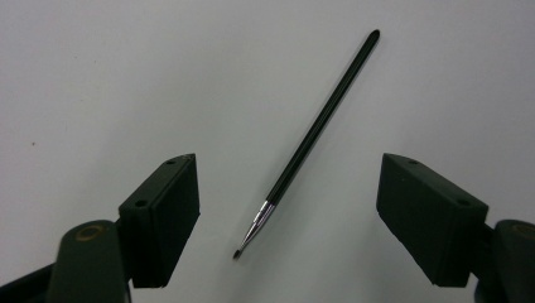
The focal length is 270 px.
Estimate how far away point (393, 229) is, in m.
0.093
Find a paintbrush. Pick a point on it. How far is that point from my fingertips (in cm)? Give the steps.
Where the fingertips would meet: at (290, 169), depth ≈ 11.4 cm
Paintbrush: at (313, 135), depth ≈ 15.3 cm
Ahead = object depth - fingertip depth = 15.3 - 11.4 = 3.9 cm
Right of the fingertips ≈ 1.6 cm
Down from the fingertips ≈ -1.6 cm
Distance = √(ahead² + right² + down²) = √(3.9² + 1.6² + (-1.6)²) = 4.5 cm
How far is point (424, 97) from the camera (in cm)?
15.0
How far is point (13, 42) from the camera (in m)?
0.194
